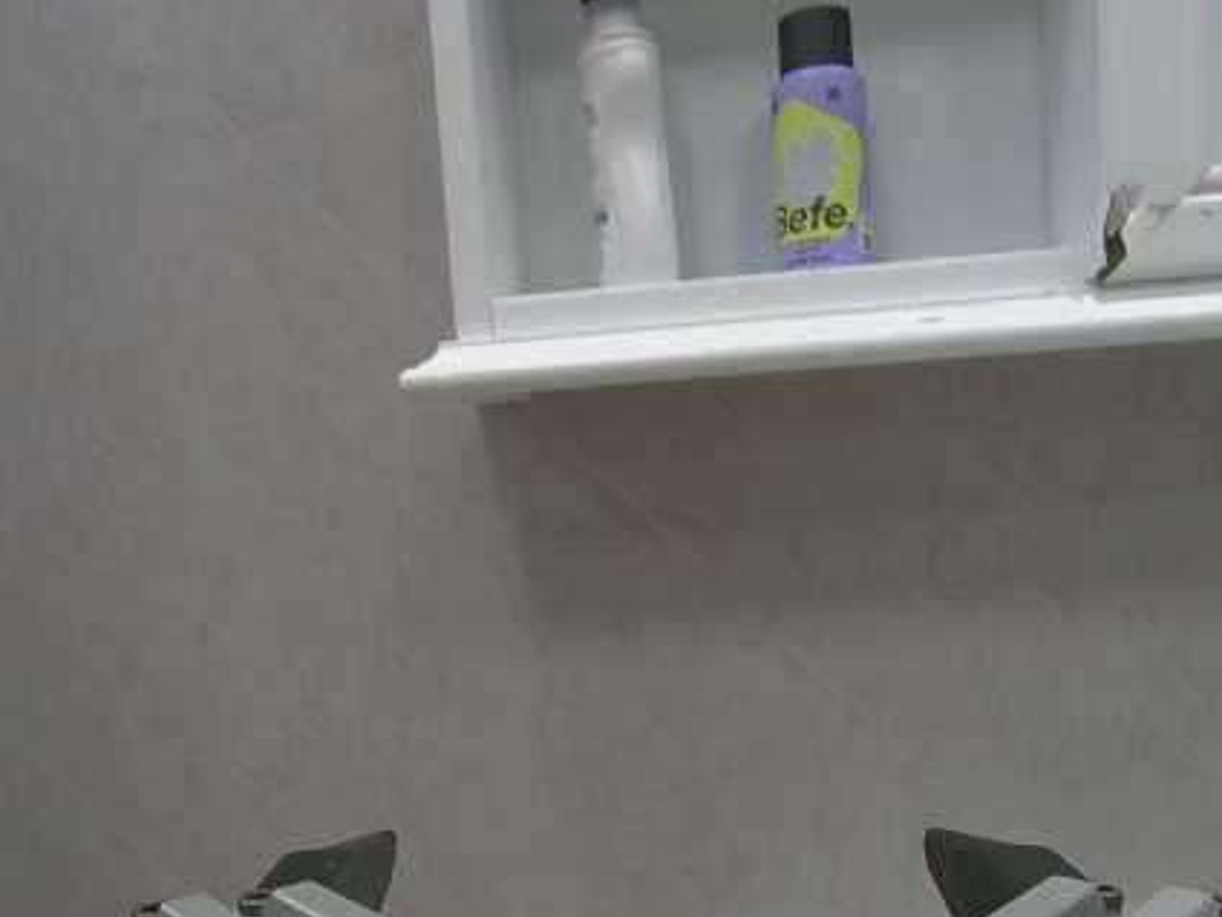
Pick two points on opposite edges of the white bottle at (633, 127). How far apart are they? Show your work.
Real span ≈ 3.7 cm
Endpoints: (588, 132), (665, 124)
Span in pixels = sqrt((665 - 588)^2 + (132 - 124)^2) = 77 px
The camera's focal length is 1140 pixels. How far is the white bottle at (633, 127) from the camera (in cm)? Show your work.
Depth = focal length * real span / span in pixels = 1140 * 3.7 / 77 = 54.8 cm
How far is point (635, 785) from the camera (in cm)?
63.6
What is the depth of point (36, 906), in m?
0.696
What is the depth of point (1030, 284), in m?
0.470
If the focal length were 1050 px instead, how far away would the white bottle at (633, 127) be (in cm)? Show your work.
Depth = focal length * real span / span in pixels = 1050 * 3.7 / 77 = 50.5 cm
